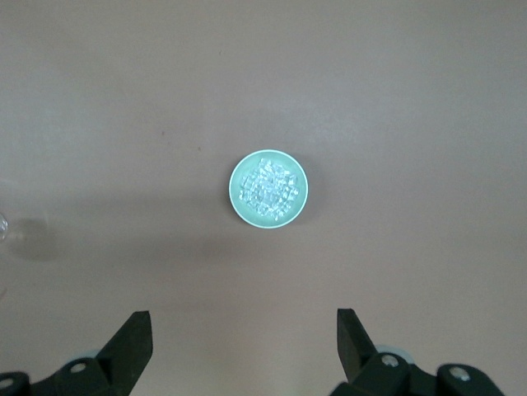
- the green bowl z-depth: 22.5 in
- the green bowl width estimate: 5.4 in
